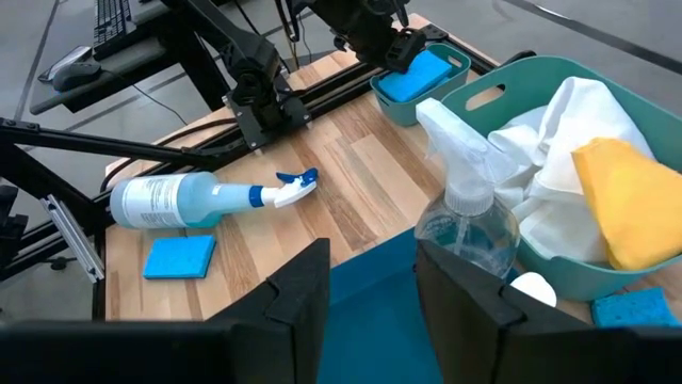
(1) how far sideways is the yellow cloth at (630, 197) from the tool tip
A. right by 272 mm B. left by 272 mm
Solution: A
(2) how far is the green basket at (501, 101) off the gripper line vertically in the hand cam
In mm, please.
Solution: Up by 8 mm
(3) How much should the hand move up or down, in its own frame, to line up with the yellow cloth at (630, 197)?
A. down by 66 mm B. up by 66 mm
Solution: A
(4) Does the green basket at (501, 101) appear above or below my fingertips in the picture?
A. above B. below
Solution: A
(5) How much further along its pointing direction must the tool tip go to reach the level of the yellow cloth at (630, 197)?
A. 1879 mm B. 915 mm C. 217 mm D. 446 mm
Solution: C
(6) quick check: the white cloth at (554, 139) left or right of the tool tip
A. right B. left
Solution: A
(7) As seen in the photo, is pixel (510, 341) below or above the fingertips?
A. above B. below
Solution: B
